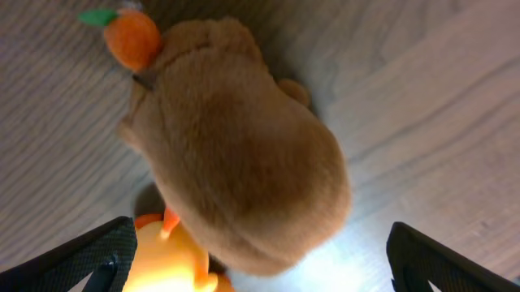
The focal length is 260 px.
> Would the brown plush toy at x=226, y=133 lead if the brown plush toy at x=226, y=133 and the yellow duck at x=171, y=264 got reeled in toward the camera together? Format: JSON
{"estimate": "yes"}
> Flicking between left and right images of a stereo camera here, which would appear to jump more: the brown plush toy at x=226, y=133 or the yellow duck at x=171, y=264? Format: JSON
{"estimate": "the brown plush toy"}
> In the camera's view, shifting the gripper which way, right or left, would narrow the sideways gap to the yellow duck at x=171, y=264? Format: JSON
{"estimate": "left"}
